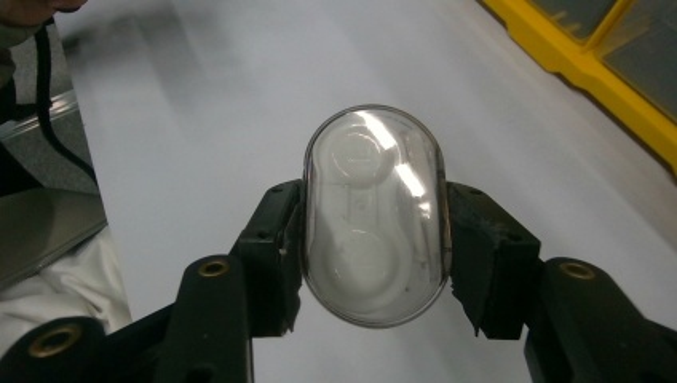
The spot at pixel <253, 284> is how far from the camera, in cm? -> 7.4
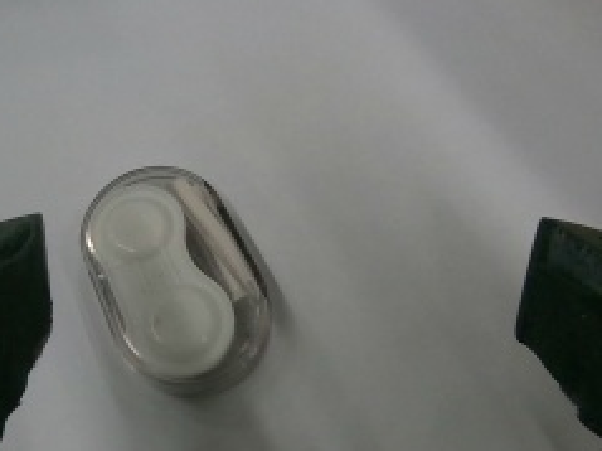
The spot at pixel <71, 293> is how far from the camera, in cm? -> 15.4
